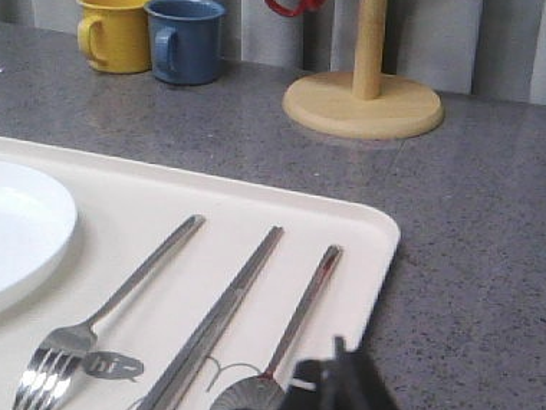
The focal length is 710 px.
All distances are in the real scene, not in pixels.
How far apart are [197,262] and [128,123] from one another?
0.226 meters

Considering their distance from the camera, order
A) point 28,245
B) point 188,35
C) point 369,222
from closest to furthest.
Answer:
point 28,245 → point 369,222 → point 188,35

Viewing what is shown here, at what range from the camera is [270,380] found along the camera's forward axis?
12.80 inches

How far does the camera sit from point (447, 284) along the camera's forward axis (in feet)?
1.371

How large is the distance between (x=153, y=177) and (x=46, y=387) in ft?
0.698

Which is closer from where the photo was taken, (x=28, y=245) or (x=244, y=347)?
(x=244, y=347)

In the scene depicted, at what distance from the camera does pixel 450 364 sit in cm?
35.7

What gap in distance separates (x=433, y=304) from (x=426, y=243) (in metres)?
0.066

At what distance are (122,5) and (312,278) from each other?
1.484 ft

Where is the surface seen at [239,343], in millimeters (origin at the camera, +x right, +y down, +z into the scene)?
(-17, 72, 369)

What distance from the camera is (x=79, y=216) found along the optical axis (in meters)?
0.475

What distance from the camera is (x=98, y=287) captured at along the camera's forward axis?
409 millimetres

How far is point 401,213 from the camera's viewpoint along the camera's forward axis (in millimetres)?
491

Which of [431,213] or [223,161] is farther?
[223,161]

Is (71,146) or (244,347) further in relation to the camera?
(71,146)

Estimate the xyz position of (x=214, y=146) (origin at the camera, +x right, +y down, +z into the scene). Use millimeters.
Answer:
(-47, -48, 581)

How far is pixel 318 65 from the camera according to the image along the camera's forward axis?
76.7 cm

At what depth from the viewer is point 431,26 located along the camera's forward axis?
2.274 ft

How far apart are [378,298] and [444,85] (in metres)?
0.374

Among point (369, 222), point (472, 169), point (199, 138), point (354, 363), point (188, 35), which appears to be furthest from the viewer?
point (188, 35)

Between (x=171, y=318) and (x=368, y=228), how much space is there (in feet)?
0.492

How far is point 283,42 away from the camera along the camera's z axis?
29.73 inches

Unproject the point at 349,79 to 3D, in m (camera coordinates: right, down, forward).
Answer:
(0.076, -0.123, 0.697)
